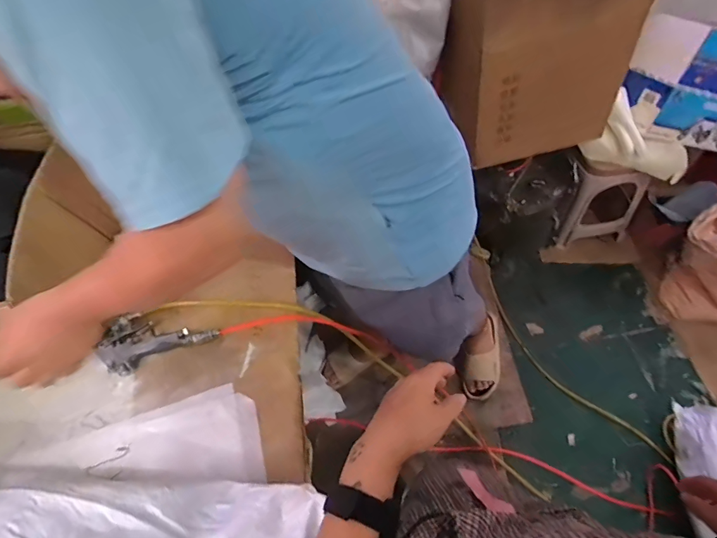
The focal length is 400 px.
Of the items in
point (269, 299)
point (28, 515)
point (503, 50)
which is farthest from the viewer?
point (503, 50)

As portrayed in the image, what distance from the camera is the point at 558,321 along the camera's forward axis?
5.141ft

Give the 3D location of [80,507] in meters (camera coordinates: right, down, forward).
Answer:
(-0.340, 0.294, 0.519)

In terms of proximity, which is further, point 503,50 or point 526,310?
point 526,310

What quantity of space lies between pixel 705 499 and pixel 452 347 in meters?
0.53

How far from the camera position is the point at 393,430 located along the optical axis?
1.233 feet

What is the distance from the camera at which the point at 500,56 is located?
1011mm

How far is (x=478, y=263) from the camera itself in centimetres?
164.4

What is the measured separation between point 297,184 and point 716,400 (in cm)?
161.9

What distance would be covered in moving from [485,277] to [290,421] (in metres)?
1.17

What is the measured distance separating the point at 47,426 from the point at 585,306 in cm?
169.9

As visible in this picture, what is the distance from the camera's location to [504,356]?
4.553 ft

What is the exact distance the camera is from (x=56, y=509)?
51.6 cm

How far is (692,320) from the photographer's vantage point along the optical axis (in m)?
1.57

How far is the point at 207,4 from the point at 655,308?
1.86 meters

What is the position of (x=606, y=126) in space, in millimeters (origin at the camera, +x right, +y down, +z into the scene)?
(856, -489, 1335)

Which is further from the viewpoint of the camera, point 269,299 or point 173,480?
point 269,299

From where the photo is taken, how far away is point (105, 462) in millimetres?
674

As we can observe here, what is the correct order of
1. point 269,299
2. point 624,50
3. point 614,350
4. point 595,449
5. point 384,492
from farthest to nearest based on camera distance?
point 614,350 → point 595,449 → point 624,50 → point 269,299 → point 384,492

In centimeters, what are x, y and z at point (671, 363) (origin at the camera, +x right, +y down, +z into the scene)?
(116.4, 35.2, 142.6)

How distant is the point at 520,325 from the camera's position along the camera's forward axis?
1576 millimetres

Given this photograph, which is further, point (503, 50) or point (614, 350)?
point (614, 350)

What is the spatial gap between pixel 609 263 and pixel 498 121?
97.8 centimetres
